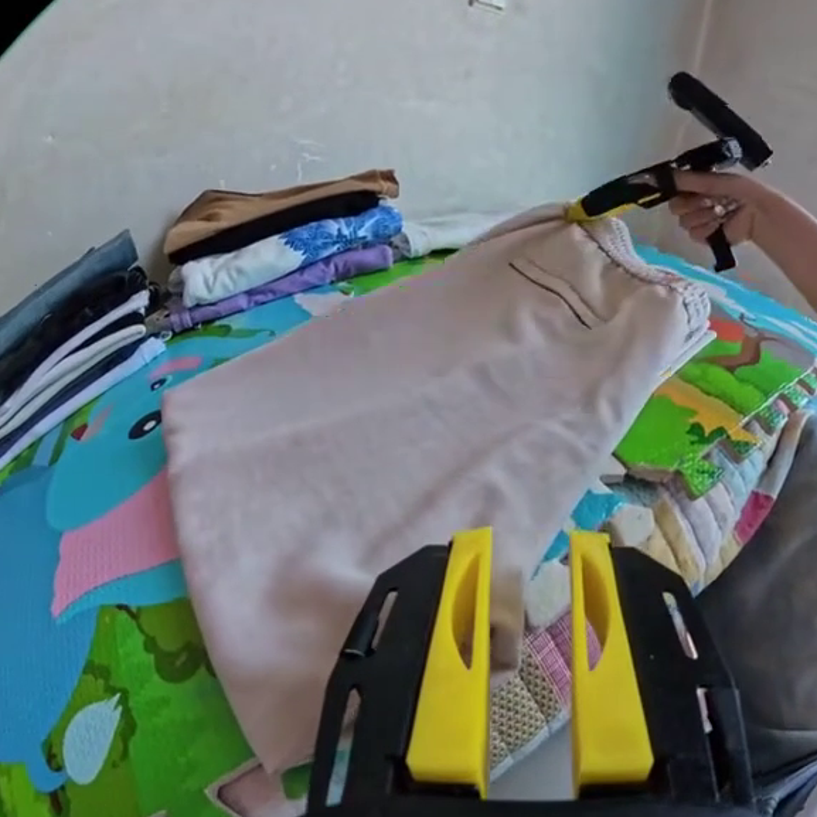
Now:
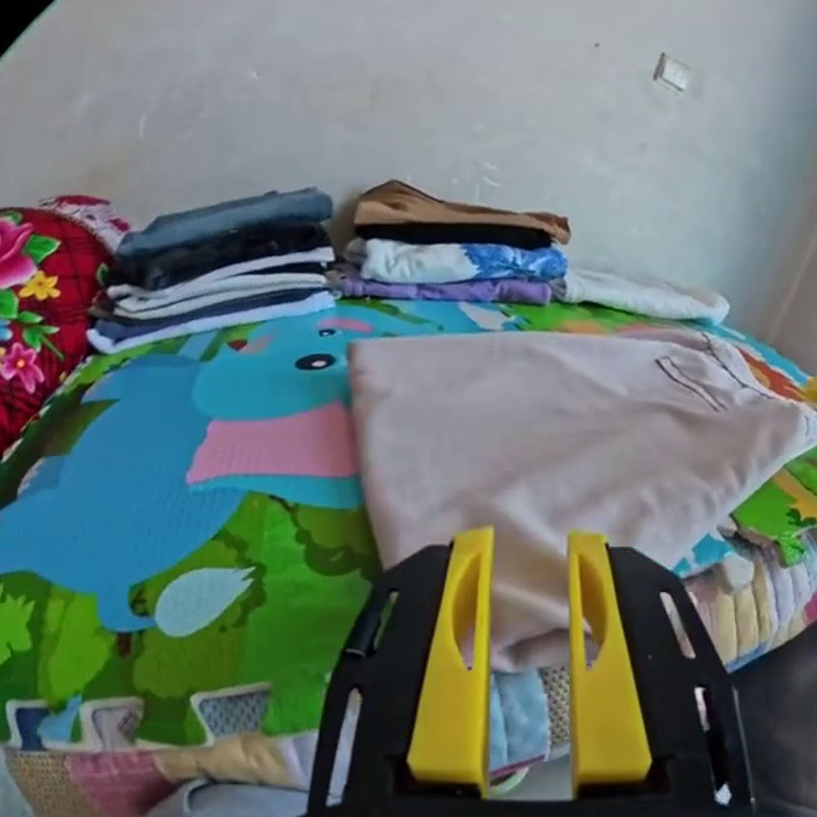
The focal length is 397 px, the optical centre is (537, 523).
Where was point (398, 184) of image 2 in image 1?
[212, 193]
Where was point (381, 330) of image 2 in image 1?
[211, 359]
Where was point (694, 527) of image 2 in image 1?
[561, 493]
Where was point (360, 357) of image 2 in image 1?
[169, 411]
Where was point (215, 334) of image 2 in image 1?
[60, 429]
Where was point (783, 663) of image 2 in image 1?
[727, 586]
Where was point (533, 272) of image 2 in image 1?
[364, 238]
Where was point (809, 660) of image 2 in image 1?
[755, 575]
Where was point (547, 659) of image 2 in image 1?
hidden
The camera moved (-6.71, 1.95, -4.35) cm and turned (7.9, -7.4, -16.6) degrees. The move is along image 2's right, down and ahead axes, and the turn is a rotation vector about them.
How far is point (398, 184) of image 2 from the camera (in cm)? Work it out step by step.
Match in image 1: (212, 193)
Lens distortion: too large to triangulate
Estimated depth ≈ 61.1 cm
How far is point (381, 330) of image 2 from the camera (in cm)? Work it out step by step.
Match in image 1: (211, 359)
Lens distortion: too large to triangulate
Estimated depth ≈ 46.2 cm
